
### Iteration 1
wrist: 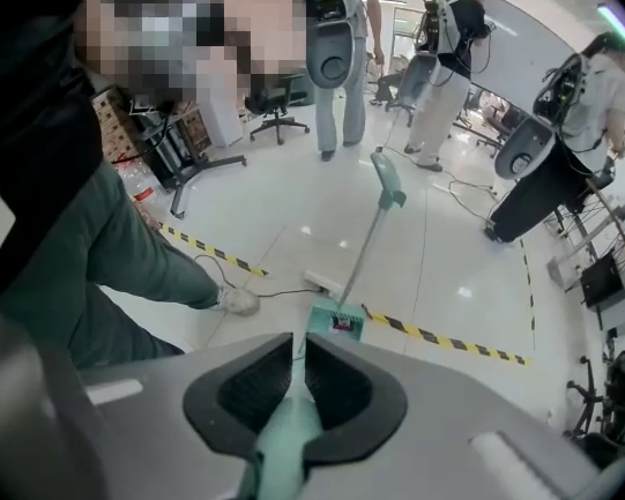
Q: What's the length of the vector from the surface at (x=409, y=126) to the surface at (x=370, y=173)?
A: 1.60 m
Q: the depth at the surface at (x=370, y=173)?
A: 1.30 m

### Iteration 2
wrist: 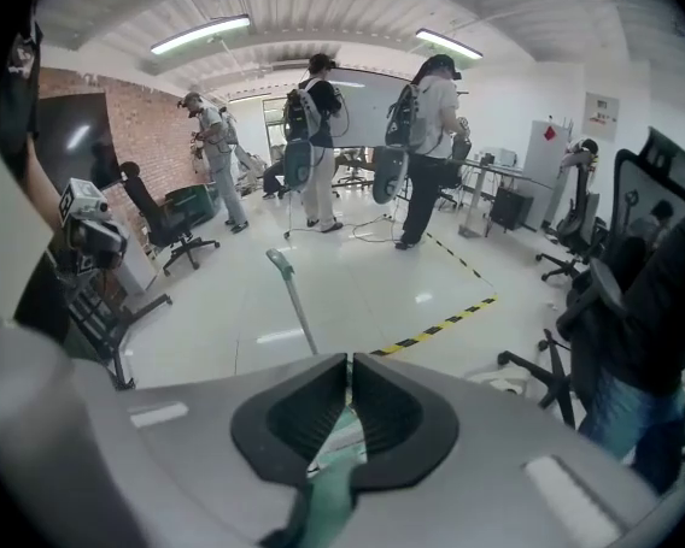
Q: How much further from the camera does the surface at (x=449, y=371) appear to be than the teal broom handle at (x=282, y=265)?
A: 0.37 m
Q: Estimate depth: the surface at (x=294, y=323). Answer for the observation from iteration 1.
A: 0.73 m
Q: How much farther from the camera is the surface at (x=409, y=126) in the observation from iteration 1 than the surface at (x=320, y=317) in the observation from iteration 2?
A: 0.92 m
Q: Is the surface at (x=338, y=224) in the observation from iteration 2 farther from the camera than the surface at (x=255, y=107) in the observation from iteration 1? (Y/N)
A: Y
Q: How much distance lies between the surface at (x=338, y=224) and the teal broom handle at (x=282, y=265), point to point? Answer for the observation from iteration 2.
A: 1.70 m
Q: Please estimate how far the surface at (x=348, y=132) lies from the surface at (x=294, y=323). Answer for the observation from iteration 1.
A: 1.71 m
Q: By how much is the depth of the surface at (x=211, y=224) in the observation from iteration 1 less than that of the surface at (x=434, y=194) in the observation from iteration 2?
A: 0.23 m
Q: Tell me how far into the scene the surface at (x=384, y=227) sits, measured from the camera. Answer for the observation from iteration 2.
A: 1.96 m
